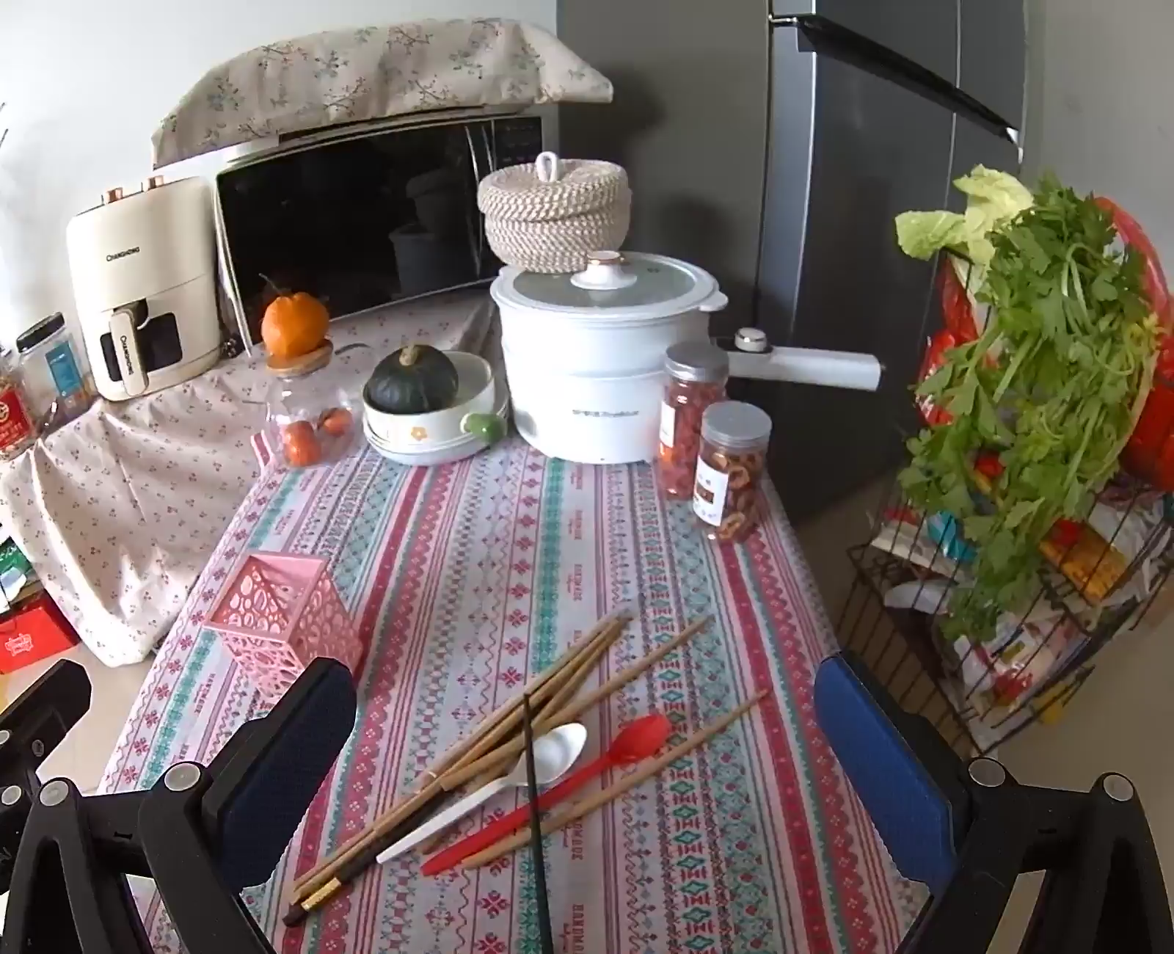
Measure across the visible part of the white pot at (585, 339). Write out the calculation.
Real size ≈ 22.1 cm
Edge pixels: (602, 253), (634, 460)
Size in the image = √((634 − 602)² + (460 − 253)²) = 209 px
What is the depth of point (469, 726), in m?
0.343
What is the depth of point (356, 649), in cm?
38.0
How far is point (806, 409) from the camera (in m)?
0.758
